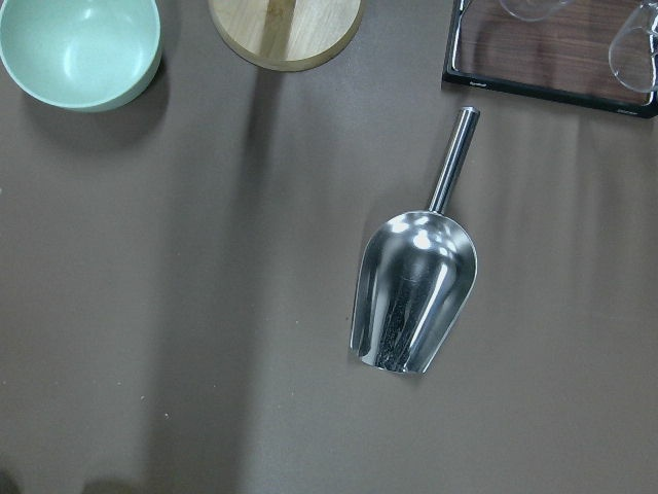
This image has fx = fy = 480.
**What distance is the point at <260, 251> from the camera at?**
17 inches.

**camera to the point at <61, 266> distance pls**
17 inches.

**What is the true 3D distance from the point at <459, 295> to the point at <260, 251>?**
7 inches.

